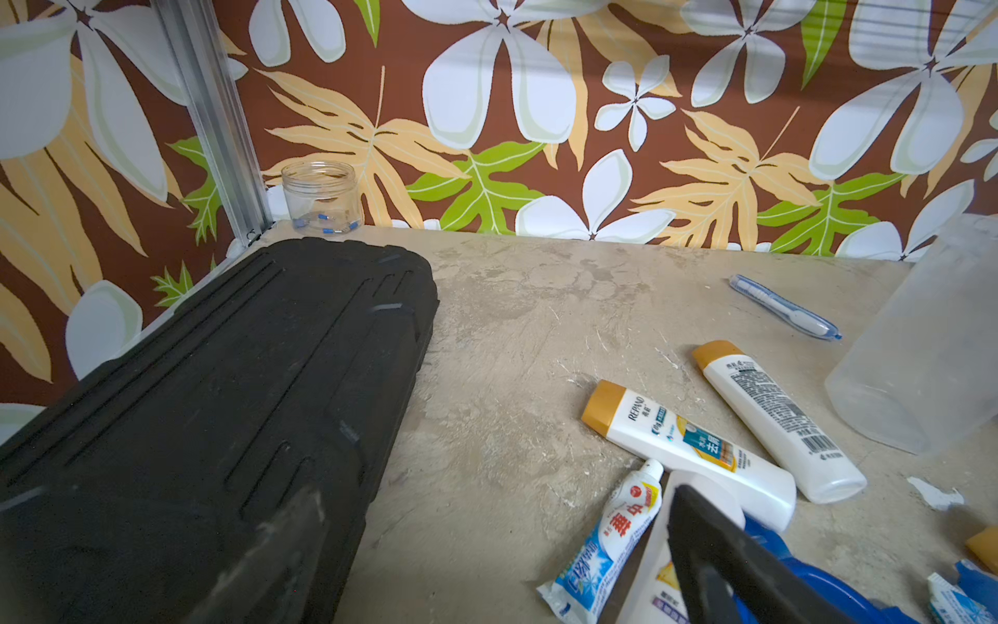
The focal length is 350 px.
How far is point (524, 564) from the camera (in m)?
0.178
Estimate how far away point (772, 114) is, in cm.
43.4
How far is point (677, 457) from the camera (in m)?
0.212
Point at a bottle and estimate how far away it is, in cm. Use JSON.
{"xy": [805, 451], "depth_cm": 21.7}
